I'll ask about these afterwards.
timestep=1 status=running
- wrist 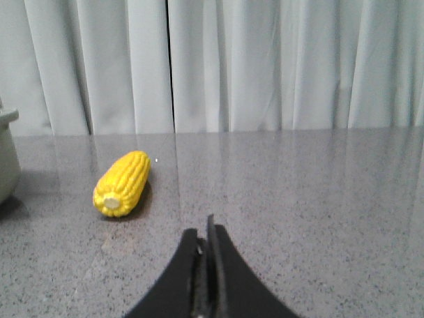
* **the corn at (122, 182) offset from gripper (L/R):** 90 millimetres left.
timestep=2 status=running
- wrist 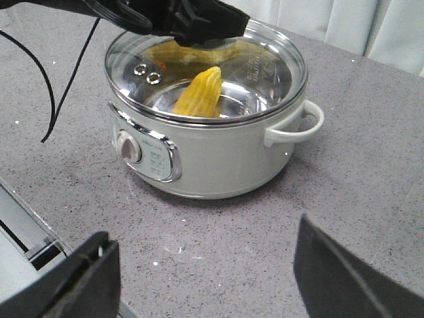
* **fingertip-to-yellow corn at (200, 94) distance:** 345 millimetres.
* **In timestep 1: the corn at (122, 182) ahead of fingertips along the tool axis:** 251 millimetres.
